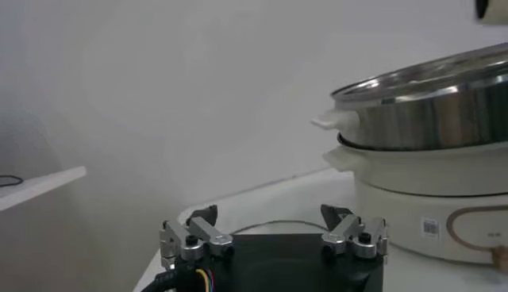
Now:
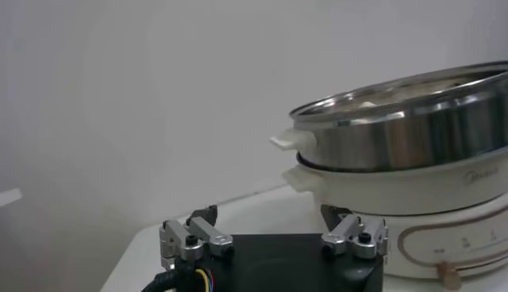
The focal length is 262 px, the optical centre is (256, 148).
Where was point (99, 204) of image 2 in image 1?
[149, 184]
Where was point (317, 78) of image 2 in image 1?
[359, 60]
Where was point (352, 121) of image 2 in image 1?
[397, 98]
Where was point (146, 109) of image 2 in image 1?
[190, 96]
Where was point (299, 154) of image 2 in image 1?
[340, 134]
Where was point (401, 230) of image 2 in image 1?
[450, 212]
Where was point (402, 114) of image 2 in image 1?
[454, 89]
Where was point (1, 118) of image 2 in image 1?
[69, 107]
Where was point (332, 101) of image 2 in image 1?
[376, 81]
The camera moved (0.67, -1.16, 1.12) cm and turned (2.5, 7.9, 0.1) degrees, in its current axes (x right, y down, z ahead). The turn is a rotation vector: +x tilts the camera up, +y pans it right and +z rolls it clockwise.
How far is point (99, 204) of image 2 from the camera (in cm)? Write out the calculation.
Same point in image 1: (149, 184)
Lens distortion: small
Corrected for the turn = (149, 184) rotated by (-2.5, -7.9, -0.1) degrees = (103, 199)
Disparity in y = 199 - 204 = -5 px, too small to triangulate
Depth by eye ≈ 66.1 cm
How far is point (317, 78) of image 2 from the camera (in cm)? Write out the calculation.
Same point in image 1: (359, 60)
Lens distortion: small
Corrected for the turn = (359, 60) rotated by (-2.5, -7.9, -0.1) degrees = (318, 76)
Disparity in y = 76 - 78 = -2 px, too small to triangulate
Depth by eye ≈ 69.2 cm
